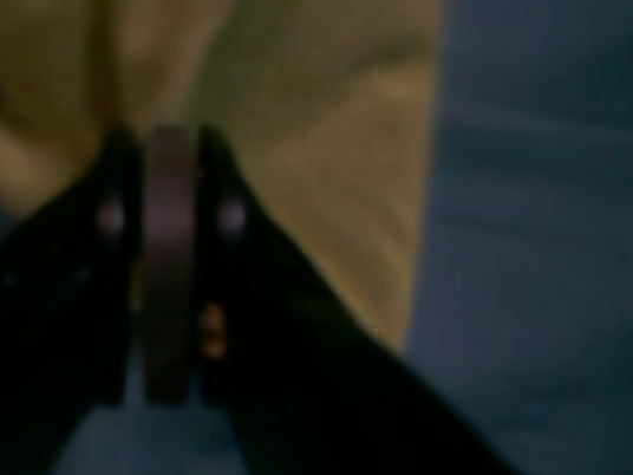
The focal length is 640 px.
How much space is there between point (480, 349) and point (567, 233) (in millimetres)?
31

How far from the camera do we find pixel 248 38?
132 mm

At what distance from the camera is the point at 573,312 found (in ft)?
0.497

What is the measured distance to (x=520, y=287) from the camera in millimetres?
150

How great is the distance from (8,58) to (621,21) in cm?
12.3

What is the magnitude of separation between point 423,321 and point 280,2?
0.076 meters

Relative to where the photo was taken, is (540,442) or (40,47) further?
(540,442)

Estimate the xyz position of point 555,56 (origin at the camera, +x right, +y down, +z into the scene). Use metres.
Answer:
(0.044, -0.035, 0.136)

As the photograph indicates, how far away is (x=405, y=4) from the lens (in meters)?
0.134

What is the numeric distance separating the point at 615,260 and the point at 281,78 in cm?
7.7

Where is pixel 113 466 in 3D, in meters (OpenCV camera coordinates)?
(-0.055, 0.063, 0.169)

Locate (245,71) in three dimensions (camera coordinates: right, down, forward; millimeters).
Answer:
(-15, -34, 133)

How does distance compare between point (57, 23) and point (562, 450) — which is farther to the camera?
point (562, 450)

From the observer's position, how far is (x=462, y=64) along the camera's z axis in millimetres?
137

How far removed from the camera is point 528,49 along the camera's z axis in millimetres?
136

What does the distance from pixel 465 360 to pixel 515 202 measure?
3.7cm

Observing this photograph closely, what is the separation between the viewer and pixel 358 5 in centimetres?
13.4

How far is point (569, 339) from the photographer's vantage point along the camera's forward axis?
153mm

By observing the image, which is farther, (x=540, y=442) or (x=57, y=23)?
(x=540, y=442)

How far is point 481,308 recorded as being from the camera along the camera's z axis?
0.152 metres

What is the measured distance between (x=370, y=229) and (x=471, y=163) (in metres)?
0.024
